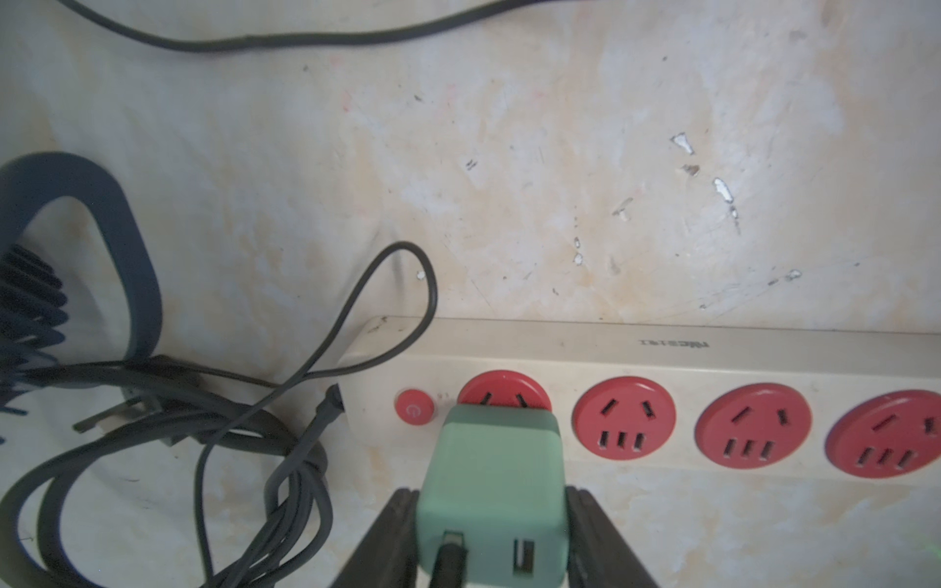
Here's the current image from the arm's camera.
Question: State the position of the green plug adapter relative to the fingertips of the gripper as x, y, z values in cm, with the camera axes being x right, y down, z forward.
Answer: (0.3, -0.7, -1.3)

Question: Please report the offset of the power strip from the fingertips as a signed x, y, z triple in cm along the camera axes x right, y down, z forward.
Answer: (12.2, -3.2, 1.6)

